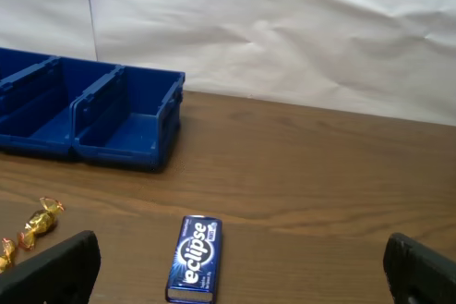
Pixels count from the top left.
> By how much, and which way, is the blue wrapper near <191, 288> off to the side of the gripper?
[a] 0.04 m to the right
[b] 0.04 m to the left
b
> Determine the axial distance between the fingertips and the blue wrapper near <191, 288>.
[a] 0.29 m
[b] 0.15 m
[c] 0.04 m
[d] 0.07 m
d
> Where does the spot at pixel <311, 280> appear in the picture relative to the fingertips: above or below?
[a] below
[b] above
a
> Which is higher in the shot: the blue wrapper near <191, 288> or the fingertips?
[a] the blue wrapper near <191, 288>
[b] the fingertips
b
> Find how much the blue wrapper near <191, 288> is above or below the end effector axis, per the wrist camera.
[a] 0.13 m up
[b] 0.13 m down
b
